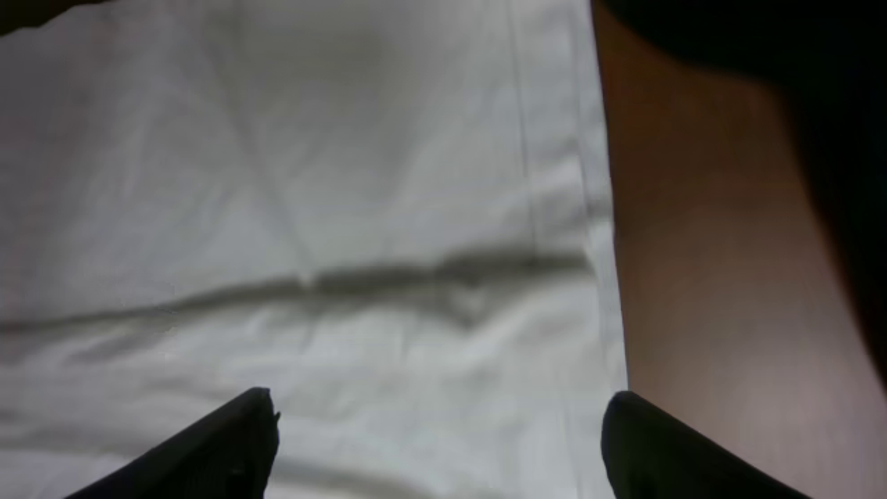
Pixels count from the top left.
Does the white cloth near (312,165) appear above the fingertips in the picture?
Yes.
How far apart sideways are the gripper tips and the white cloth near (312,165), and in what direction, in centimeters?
For the white cloth near (312,165): 6.7 centimeters to the left.
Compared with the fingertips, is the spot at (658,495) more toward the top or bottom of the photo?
The spot at (658,495) is closer to the bottom edge than the fingertips.
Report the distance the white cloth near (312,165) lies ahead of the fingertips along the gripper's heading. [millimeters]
The white cloth near (312,165): 159 millimeters.
